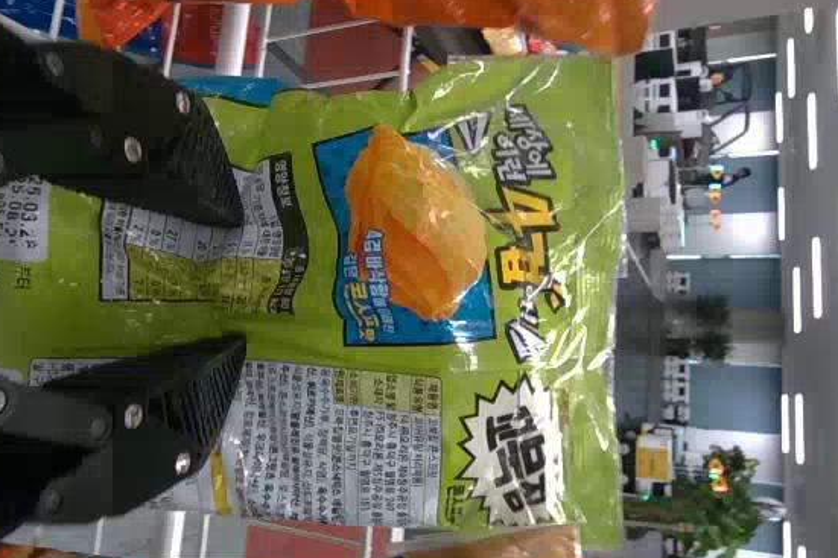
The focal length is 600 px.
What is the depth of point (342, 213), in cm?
16.7
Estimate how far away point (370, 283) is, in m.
0.167
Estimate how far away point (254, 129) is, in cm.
17.7
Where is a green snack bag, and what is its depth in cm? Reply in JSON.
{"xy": [415, 274], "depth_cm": 16.3}
